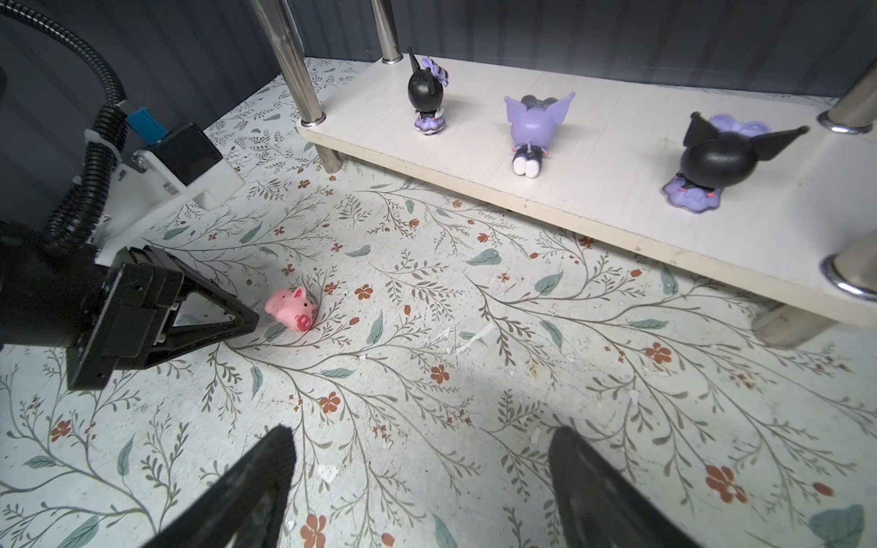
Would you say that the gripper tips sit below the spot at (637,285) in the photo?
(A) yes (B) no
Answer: A
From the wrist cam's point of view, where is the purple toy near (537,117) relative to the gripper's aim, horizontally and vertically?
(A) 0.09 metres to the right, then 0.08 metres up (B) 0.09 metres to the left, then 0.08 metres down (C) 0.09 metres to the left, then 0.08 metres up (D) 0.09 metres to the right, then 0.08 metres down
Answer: A
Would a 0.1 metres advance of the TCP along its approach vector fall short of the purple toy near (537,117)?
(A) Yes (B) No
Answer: A
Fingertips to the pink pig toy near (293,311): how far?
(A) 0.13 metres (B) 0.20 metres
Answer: B
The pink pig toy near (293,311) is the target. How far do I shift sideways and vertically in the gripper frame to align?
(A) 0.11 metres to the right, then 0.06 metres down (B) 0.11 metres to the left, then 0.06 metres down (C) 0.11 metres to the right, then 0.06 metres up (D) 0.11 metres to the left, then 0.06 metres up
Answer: B
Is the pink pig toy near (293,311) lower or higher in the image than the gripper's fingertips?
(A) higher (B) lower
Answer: A
